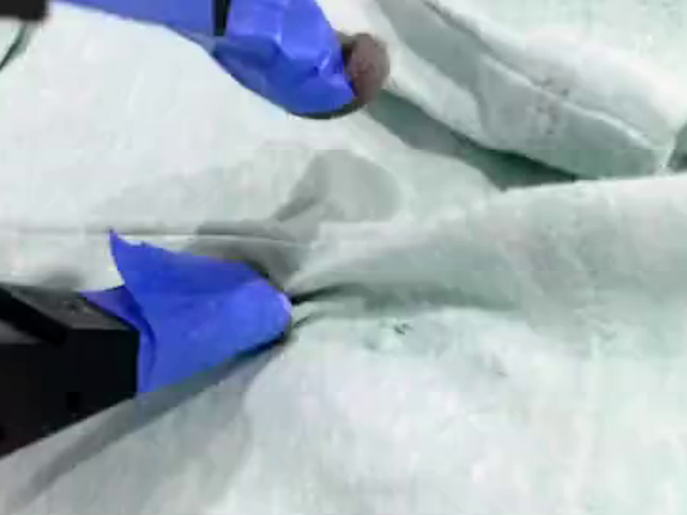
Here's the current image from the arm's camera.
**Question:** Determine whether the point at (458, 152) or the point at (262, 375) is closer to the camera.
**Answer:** the point at (262, 375)

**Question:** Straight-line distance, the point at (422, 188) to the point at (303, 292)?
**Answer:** approx. 3.4 cm

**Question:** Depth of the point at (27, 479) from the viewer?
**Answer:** approx. 14.7 cm

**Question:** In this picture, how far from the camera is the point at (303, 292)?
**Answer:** approx. 14.6 cm

